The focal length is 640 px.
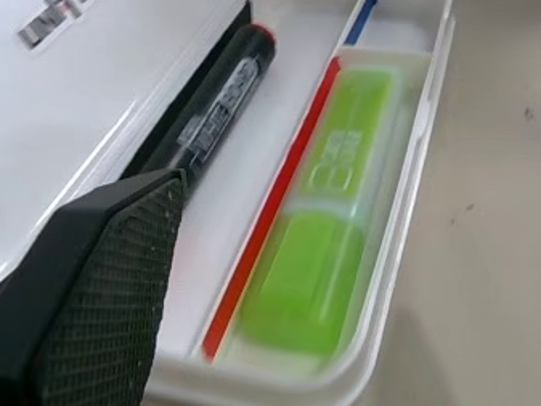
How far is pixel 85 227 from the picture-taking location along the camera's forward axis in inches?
2.99

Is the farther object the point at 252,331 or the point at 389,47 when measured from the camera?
the point at 389,47

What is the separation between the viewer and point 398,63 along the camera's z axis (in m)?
0.219

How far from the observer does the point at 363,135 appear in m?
0.193

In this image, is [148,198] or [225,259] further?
[225,259]

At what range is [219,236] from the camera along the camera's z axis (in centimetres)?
18.7

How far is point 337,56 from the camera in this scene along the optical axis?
8.67 inches

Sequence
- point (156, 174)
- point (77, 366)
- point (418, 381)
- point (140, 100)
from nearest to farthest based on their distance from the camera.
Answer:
point (77, 366), point (156, 174), point (418, 381), point (140, 100)

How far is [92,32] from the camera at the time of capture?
19.9 cm

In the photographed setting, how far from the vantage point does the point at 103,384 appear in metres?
0.074

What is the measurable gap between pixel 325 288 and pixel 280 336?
0.053 feet

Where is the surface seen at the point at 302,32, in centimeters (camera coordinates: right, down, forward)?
(1.3, -6.9, 25.1)

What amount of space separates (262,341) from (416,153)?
75mm

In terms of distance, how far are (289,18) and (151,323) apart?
196mm

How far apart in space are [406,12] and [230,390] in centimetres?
17.5

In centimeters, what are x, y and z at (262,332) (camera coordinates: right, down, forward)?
(-0.1, 3.2, 16.0)

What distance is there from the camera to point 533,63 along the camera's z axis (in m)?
0.224

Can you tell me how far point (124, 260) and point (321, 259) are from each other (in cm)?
9.2

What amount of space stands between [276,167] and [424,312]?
0.067 metres

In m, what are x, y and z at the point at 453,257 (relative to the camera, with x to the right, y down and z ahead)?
(0.050, 0.015, 0.171)

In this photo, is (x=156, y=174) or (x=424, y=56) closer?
(x=156, y=174)

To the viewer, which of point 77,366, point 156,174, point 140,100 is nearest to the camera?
point 77,366

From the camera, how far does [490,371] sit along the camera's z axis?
0.147m
